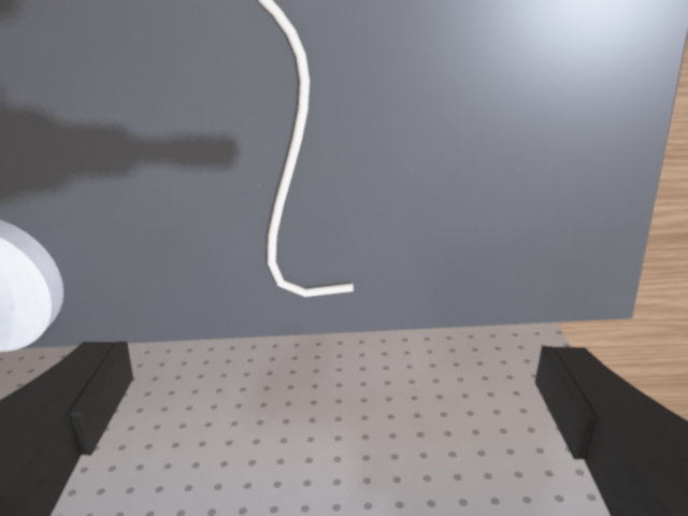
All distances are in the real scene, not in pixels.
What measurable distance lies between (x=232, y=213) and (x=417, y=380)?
0.784 feet

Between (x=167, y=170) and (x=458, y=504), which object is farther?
(x=458, y=504)

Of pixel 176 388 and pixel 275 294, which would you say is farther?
pixel 176 388

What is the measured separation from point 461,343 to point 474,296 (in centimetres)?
17.8

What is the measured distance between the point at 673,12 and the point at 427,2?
128mm

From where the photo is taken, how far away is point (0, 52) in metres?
0.30

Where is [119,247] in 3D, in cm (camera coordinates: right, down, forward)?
(-14.1, -0.6, 35.5)

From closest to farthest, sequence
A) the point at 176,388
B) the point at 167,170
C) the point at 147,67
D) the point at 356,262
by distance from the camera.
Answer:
the point at 147,67 < the point at 167,170 < the point at 356,262 < the point at 176,388

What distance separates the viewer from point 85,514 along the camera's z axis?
0.39 m

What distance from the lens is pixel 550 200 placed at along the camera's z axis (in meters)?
0.34

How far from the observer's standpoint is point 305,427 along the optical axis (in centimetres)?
44.8

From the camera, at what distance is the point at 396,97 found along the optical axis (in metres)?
0.31

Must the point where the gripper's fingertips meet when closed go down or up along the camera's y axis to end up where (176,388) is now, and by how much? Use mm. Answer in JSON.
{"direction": "down", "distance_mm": 94}

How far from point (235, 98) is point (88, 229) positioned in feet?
0.41

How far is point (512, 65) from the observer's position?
30.5cm

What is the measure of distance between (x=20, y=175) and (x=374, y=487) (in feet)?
0.99

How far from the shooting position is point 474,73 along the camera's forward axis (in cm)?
30.7

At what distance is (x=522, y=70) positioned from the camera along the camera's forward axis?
12.06 inches

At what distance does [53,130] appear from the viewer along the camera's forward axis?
322 millimetres

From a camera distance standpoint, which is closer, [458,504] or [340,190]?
[340,190]

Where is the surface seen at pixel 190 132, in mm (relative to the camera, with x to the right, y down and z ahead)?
(-88, -72, 322)

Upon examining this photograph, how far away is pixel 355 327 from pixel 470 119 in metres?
0.15

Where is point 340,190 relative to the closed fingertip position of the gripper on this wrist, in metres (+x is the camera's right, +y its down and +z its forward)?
(0.000, -0.063, 0.215)

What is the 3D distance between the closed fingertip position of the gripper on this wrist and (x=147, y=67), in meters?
0.25

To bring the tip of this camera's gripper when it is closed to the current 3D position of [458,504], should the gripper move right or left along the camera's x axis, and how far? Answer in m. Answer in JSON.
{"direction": "right", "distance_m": 0.078}

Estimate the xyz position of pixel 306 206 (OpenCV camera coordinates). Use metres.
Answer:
(-0.023, -0.031, 0.342)

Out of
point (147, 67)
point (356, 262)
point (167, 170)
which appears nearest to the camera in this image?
point (147, 67)
